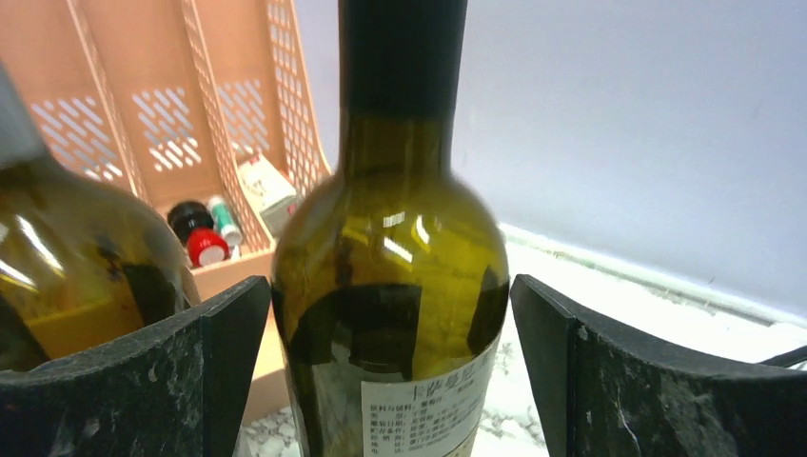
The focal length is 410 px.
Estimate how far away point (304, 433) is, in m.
0.138
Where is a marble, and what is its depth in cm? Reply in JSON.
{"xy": [718, 332], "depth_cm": 36.5}
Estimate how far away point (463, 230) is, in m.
0.106
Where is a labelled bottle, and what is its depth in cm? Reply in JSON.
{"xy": [390, 276], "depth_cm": 10.0}
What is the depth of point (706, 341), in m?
0.356
